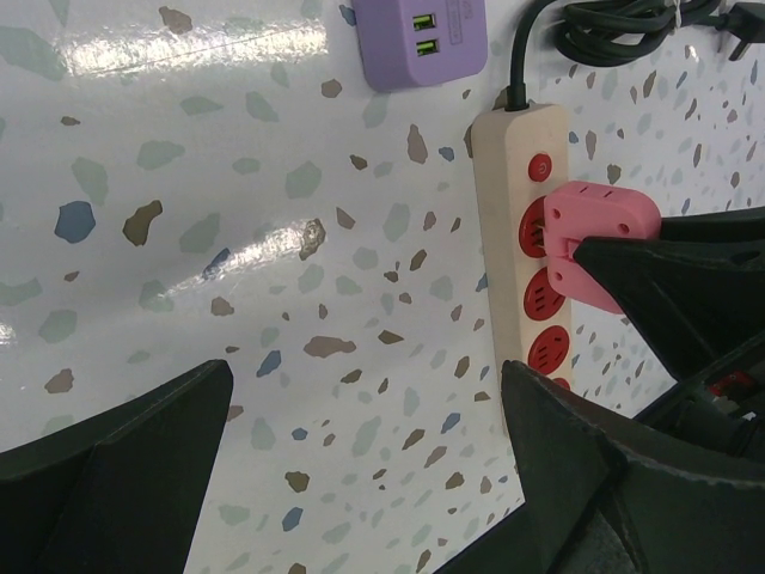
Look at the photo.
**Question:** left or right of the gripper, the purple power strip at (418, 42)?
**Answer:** Right.

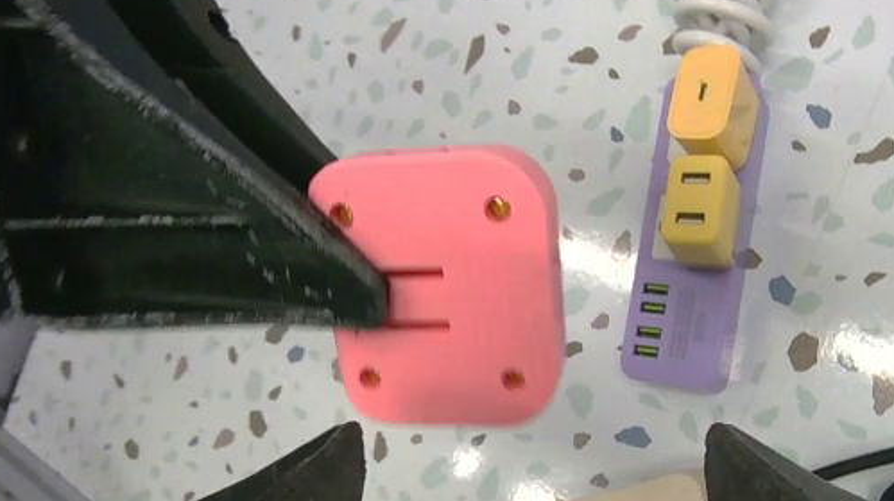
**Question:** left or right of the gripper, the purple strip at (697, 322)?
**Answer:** Right.

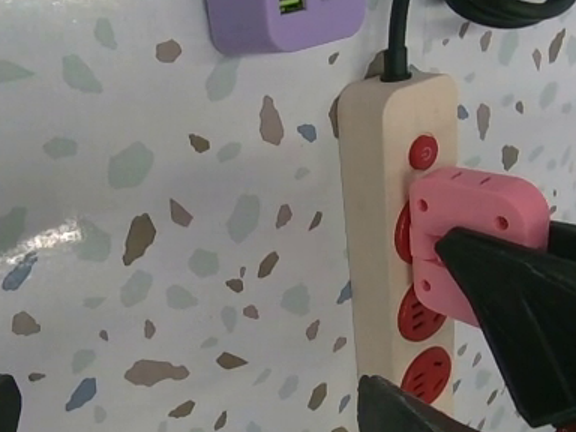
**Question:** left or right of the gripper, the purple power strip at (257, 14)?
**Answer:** Right.

